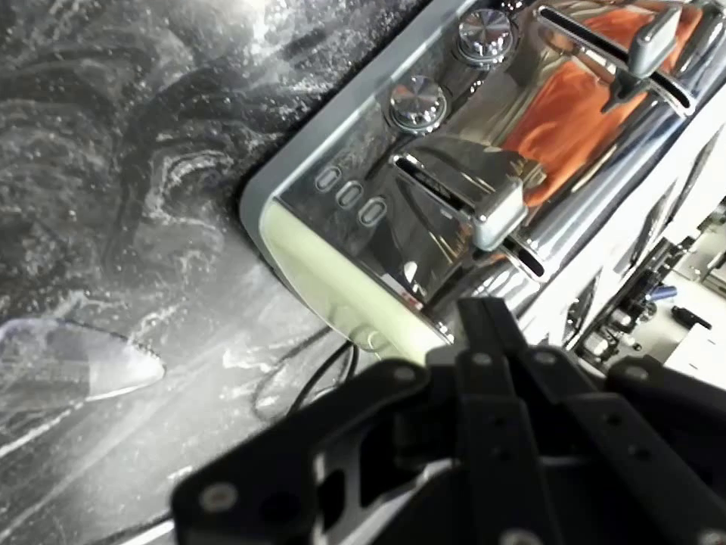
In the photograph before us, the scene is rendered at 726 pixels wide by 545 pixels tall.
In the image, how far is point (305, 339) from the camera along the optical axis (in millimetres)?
481

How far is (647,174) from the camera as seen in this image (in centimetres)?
29.4

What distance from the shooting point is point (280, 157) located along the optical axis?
0.31 metres

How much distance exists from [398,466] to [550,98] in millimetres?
243

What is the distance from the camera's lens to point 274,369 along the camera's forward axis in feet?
1.55

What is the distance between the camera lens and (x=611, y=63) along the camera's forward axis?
299 millimetres

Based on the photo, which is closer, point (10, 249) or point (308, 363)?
point (10, 249)

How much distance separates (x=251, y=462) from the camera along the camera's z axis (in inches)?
3.67

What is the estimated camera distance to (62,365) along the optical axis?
0.30 m

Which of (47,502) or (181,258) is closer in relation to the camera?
(181,258)

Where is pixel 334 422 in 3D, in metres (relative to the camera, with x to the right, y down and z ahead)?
(-0.005, 0.028, 0.103)

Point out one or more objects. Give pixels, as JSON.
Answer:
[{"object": "clear plastic utensil", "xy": [57, 364]}]

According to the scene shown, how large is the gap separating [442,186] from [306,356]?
26.4 cm

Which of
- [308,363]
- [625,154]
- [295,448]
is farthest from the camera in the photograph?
[308,363]

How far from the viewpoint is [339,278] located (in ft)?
0.94

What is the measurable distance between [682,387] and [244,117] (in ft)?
0.80

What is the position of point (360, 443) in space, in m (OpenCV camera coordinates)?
(0.000, 0.033, 0.105)

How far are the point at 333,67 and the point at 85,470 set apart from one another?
30.0cm
